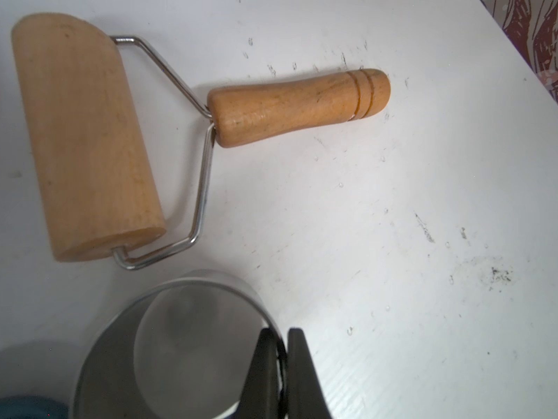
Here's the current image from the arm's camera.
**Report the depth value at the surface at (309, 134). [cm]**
15.6 cm.

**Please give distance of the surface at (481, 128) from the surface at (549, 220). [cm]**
9.0 cm.

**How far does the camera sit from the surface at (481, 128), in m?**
0.193 m.

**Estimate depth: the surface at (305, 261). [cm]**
13.8 cm.

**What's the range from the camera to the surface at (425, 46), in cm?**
19.9 cm.

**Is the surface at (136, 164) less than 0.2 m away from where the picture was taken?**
Yes.

